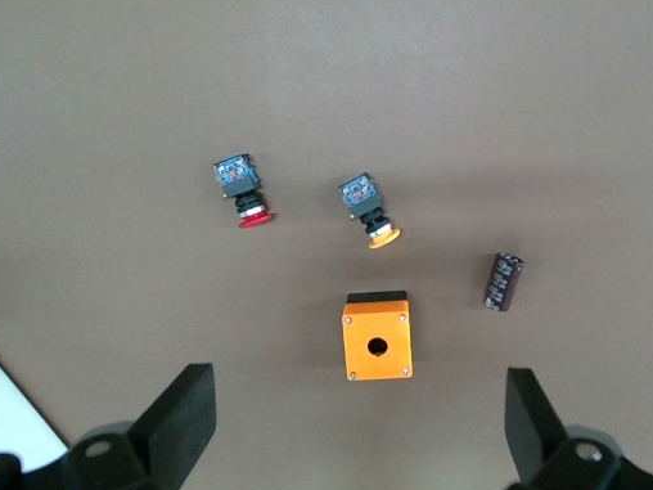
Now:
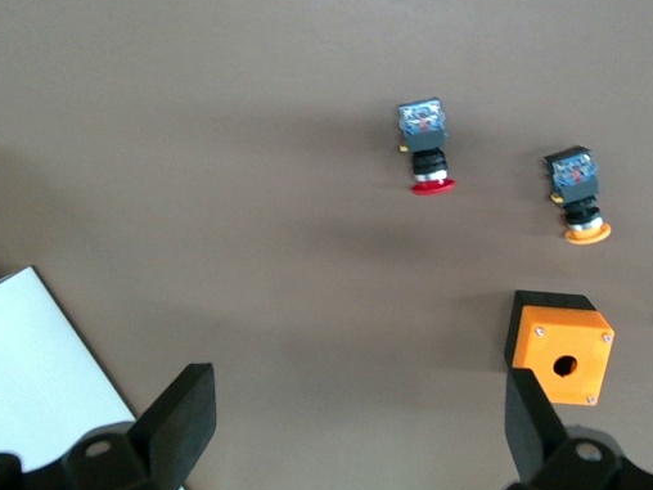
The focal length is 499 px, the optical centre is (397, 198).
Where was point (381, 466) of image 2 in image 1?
[275, 462]
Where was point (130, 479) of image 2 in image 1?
on the gripper
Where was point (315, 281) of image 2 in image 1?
[188, 308]
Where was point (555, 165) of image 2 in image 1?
[341, 189]
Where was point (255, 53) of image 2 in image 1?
[110, 141]
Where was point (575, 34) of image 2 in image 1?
[340, 90]
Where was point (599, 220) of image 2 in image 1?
[388, 226]
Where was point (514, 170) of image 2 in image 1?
[321, 198]
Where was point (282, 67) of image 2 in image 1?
[131, 149]
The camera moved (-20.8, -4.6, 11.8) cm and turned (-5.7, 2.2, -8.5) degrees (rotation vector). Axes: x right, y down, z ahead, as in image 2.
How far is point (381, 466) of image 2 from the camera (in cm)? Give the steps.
Match in image 1: (275, 462)
Lens distortion: small
With the camera's turn undone = (275, 462) rotated by (5.7, -2.2, 8.5) degrees = (227, 383)
Disparity in x = 227 - 381 = -154 px
Pixels from centre = 227 - 397 = -170 px
Depth = (focal length * move right - pixels from centre * move ahead) / disparity = (499 * (-20.8) - (-170) * 11.8) / (-154) = (-10379.2 - (-2006)) / (-154) = -8373.2 / (-154) = 54.4 cm
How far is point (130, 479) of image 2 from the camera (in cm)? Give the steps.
Match in image 1: it moves with the camera, so can't triangulate
Depth ~ 10.2 cm
